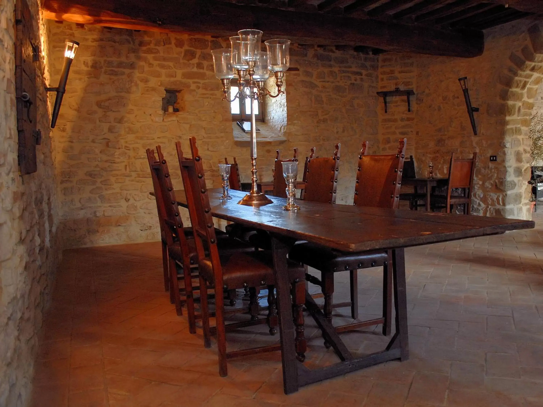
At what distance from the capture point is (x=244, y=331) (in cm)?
268

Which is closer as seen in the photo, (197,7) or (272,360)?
(272,360)

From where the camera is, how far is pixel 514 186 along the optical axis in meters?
6.29

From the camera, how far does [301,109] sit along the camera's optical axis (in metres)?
6.96

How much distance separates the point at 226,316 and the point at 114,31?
4247 millimetres

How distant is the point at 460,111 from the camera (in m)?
6.66

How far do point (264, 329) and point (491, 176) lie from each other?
4.93 m

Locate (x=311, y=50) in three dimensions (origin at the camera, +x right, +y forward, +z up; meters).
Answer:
(0.60, 6.97, 2.32)

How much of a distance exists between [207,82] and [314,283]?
424 centimetres

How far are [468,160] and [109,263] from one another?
444 centimetres

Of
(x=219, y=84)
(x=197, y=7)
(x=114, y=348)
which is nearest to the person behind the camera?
(x=114, y=348)

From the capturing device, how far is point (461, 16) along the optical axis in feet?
18.7

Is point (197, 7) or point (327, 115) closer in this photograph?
point (197, 7)

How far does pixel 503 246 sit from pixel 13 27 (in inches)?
187

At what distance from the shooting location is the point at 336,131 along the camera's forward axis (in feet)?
23.8

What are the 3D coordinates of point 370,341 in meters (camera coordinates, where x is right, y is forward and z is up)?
(0.53, 2.44, -0.74)

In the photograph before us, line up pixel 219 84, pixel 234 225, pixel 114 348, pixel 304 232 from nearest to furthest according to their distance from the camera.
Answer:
pixel 304 232 < pixel 114 348 < pixel 234 225 < pixel 219 84

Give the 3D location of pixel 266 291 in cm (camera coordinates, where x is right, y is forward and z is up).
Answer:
(-4, 354, -68)

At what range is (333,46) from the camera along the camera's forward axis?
23.4 ft

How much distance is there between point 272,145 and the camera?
6789mm

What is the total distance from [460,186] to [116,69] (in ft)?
15.0

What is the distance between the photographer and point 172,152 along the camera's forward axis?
6.10m

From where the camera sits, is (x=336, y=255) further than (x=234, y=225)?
No
